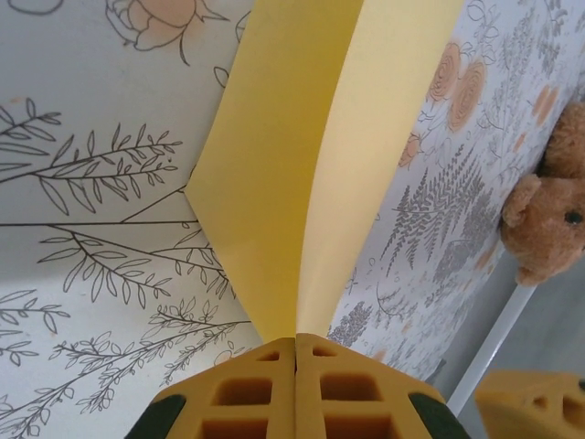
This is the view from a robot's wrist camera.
- Is the gap between the camera and the spot at pixel (520,27) smaller than 100 mm? True or false?
= False.
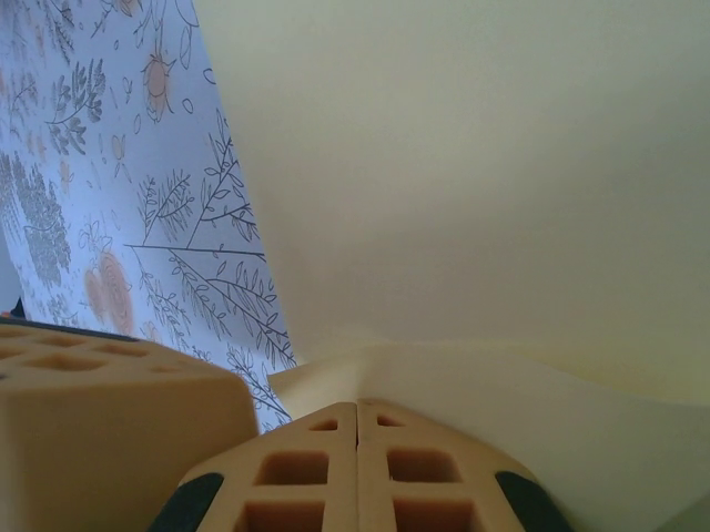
- Is the gap between the camera and the spot at pixel (637,323) smaller than 75 mm? True or false?
= True.
